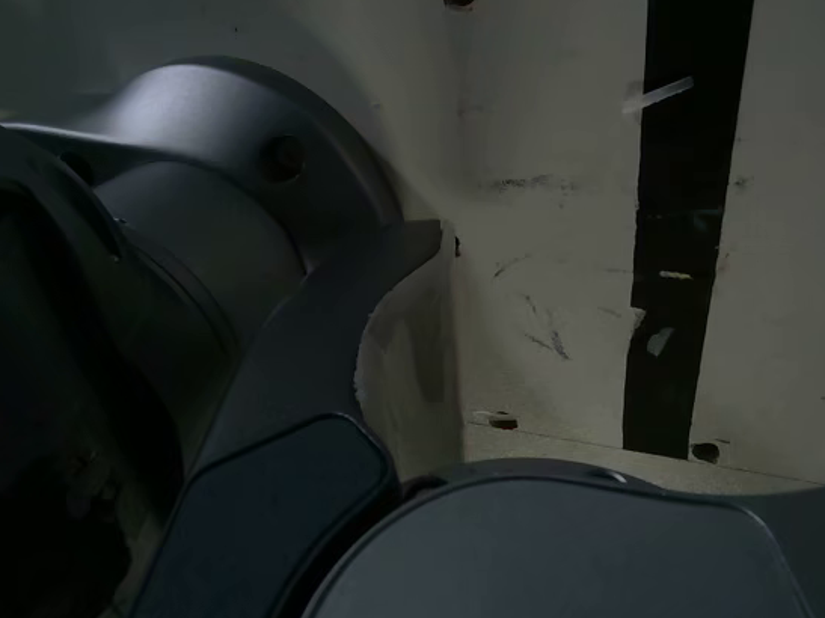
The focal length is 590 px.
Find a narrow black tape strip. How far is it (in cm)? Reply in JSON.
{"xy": [693, 192], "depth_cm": 14.4}
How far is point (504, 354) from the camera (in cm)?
19.2
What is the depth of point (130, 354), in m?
0.118
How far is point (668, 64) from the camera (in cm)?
13.0
